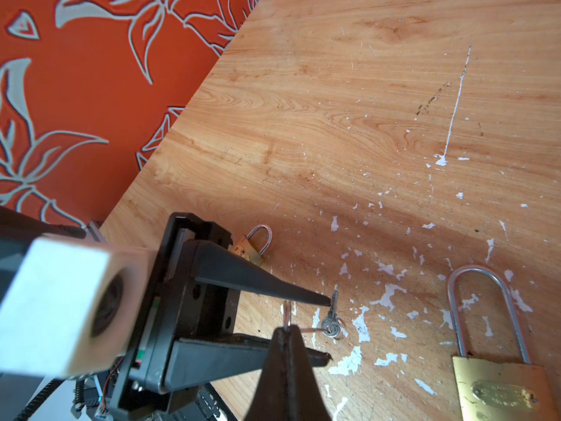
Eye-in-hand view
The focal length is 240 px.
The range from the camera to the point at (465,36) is 12.4 inches.
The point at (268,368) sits 2.9 inches from the camera.
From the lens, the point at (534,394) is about 6.5 inches away.
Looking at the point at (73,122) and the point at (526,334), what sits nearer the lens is the point at (526,334).
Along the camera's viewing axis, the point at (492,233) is 8.8 inches out.
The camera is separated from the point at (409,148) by 11.5 inches.
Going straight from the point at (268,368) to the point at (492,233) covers 10.2 inches.
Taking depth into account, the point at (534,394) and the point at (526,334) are 1.6 inches apart.
